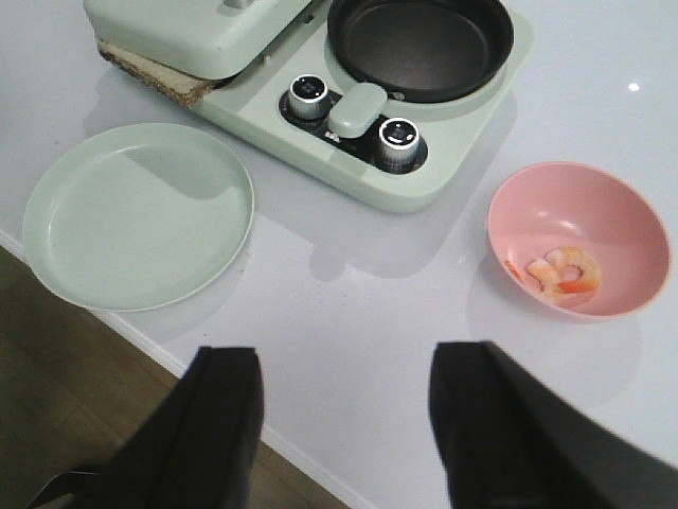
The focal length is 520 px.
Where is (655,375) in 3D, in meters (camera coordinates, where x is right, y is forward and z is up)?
(0.241, 0.396, -0.101)

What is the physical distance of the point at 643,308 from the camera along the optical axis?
1.182 ft

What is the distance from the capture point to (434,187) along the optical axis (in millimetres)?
404

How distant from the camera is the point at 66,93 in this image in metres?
0.52

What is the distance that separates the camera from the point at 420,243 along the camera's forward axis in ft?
1.47

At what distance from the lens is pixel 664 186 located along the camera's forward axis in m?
0.48

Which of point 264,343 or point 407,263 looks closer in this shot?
point 264,343

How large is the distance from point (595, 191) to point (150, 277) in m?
0.36

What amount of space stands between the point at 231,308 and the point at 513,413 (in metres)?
0.34

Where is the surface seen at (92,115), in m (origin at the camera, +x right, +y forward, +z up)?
(-0.235, 0.510, 0.123)

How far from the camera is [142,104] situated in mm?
517

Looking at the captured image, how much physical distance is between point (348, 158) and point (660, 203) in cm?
29.3

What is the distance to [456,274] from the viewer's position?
0.43 m

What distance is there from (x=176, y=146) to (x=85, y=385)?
0.85 metres

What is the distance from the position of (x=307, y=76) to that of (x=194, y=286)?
0.19 meters

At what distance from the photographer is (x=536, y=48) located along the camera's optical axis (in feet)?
1.87

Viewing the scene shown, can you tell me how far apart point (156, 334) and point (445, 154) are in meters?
0.27

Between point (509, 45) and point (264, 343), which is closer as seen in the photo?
point (264, 343)

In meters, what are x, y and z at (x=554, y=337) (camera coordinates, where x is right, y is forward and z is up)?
(0.171, 0.409, -0.074)

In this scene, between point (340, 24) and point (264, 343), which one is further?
point (340, 24)

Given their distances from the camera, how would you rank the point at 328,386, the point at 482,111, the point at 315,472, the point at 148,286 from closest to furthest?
the point at 315,472 → the point at 328,386 → the point at 148,286 → the point at 482,111

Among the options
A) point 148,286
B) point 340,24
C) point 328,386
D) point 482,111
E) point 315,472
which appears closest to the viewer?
point 315,472

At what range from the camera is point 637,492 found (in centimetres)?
6.5
